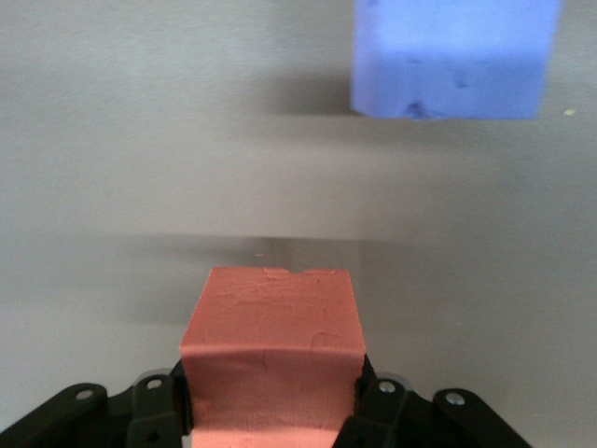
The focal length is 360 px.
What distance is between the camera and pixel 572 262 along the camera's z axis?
0.713 ft

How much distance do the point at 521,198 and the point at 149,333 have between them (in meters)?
0.248

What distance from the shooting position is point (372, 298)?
0.754ft

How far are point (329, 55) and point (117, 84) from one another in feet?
0.364

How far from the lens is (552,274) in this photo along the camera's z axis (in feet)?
0.723

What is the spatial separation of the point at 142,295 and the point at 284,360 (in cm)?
15.3

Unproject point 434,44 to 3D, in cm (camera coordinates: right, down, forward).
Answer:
(4.6, -6.4, 12.4)

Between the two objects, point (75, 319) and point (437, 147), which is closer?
point (437, 147)

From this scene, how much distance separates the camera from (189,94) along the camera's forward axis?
0.616 feet

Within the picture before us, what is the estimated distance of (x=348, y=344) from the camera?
0.387 ft

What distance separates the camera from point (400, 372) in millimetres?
252

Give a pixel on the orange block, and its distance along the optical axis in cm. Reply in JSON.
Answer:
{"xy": [271, 358], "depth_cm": 11.6}

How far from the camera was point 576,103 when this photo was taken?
0.605ft

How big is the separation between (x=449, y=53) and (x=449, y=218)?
0.348 feet

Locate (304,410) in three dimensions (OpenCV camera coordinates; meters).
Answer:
(0.001, 0.063, 0.124)

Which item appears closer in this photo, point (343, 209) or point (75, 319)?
point (343, 209)

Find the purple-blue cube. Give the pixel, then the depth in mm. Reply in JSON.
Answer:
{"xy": [456, 58], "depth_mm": 126}

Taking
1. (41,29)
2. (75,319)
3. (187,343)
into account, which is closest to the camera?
(187,343)

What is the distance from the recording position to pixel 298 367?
0.384 feet
